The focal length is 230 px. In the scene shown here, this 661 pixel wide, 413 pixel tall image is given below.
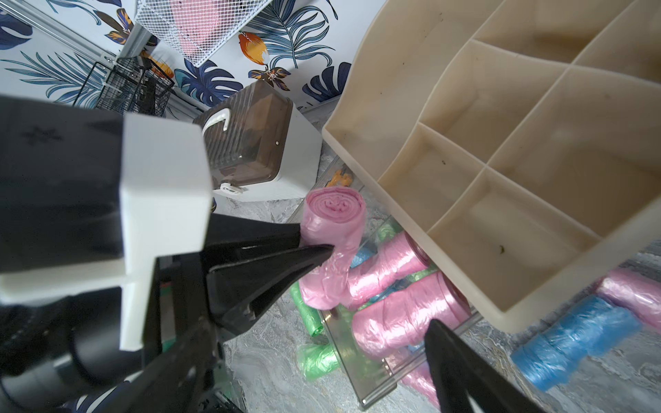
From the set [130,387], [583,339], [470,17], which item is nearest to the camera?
[130,387]

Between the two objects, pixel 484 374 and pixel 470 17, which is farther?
pixel 470 17

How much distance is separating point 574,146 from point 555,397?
0.952 ft

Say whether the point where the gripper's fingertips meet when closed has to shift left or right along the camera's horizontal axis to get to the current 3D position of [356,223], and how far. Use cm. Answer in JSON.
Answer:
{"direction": "right", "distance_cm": 2.6}

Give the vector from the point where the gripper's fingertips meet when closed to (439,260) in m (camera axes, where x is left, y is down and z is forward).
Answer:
(-0.072, -0.018, 0.046)

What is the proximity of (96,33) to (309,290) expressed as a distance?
0.811 metres

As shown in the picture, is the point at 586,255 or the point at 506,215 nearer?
the point at 586,255

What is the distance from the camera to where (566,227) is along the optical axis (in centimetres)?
10.9

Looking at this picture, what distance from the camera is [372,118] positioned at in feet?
0.772

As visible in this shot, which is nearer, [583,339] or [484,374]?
[484,374]

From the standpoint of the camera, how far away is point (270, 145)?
467 mm

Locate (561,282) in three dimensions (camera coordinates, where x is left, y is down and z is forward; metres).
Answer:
(-0.107, 0.033, 0.102)

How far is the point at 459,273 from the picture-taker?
0.427 ft

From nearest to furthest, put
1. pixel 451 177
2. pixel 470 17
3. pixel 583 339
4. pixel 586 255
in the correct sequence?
pixel 586 255, pixel 451 177, pixel 470 17, pixel 583 339

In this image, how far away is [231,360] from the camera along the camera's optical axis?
1.891 ft

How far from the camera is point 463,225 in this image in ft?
0.506

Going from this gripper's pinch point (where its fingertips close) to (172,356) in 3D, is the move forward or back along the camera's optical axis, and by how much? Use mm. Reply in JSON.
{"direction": "back", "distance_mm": 22}

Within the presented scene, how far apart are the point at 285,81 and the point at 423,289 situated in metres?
0.632

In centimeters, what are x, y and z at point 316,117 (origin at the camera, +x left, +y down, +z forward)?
(1.2, -22.8, 66.3)

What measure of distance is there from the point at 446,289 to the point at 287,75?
630 millimetres

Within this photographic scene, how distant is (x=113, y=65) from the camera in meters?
0.633

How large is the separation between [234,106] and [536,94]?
1.620 ft

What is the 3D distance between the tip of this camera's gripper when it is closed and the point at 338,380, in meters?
0.393

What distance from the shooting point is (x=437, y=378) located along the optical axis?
86mm

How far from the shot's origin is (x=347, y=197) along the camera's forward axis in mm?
184

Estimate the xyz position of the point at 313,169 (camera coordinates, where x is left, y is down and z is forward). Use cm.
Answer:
(1.8, -7.5, 57.5)

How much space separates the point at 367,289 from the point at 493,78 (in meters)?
0.188
